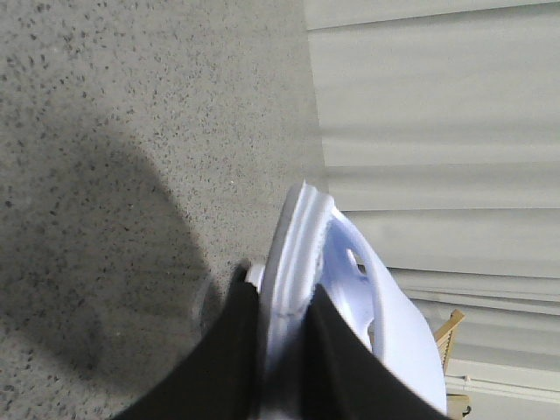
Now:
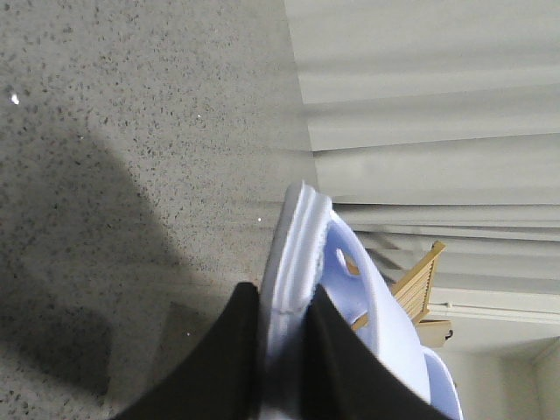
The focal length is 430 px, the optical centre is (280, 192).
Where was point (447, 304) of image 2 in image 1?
[465, 378]
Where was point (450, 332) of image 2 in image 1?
[467, 409]
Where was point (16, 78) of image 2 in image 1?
[85, 155]
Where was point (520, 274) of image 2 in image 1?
[542, 349]
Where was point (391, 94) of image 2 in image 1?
[411, 162]
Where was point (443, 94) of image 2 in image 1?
[462, 164]
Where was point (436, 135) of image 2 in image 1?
[455, 203]
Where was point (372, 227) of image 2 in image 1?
hidden
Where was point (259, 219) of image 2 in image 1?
hidden
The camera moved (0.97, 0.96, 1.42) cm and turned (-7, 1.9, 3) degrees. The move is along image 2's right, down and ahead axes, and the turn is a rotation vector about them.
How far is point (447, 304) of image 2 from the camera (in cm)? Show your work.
Match in image 1: (465, 378)
Lens distortion: small
Without the rotation = (465, 378) rotated by (7, -1.9, -3) degrees = (449, 308)
Parallax in y = 308 - 304 = 4 px, too small to triangulate
Depth ≈ 135.5 cm
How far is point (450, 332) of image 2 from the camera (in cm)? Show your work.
Match in image 1: (467, 409)
Lens distortion: small
Without the rotation = (467, 409) rotated by (7, -1.9, -3) degrees = (451, 335)
Parallax in y = 335 - 332 = 3 px, too small to triangulate
Depth ≈ 155.8 cm
